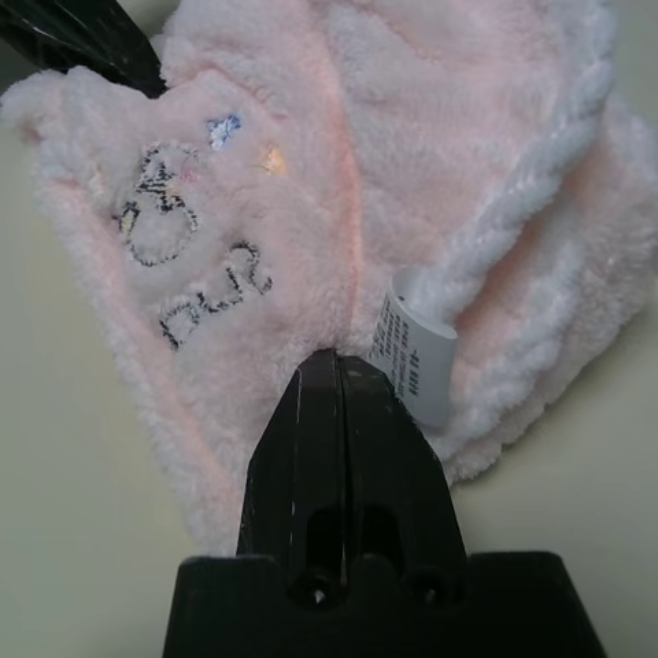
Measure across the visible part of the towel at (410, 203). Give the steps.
Physical size ≈ 12.3 cm
Edges: (104, 332), (630, 111)
Apparent size = sqrt((630 - 104)^2 + (332 - 111)^2) = 571 px
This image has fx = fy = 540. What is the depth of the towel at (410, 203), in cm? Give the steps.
Depth = focal length * physical size / apparent size = 540 * 12.3 / 571 = 11.6 cm
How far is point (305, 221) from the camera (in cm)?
11.8
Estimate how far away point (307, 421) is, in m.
0.09
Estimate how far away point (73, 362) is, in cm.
13.1
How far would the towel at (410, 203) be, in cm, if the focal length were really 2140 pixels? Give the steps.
Depth = focal length * physical size / apparent size = 2140 * 12.3 / 571 = 46.1 cm
